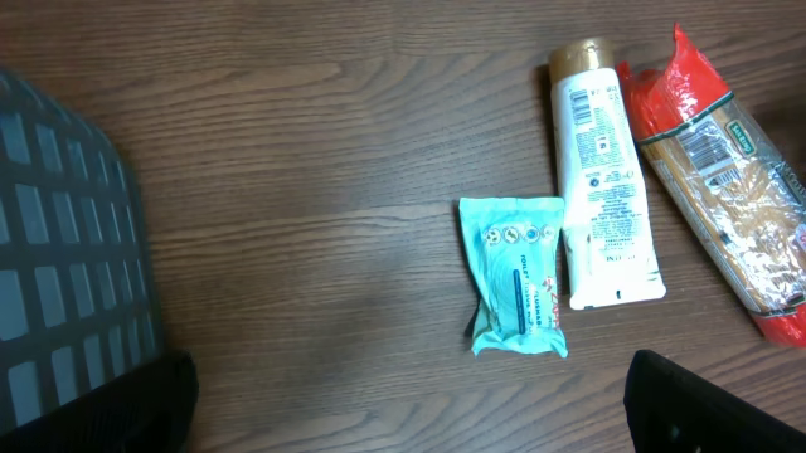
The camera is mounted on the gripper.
Prompt: In this picture, the teal packet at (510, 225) is left of the gripper or right?
Response: right

Prompt: Project the fingertip-to-teal packet vector onto the approach axis: how long is it? Give it in centimetres.
Response: 22.1

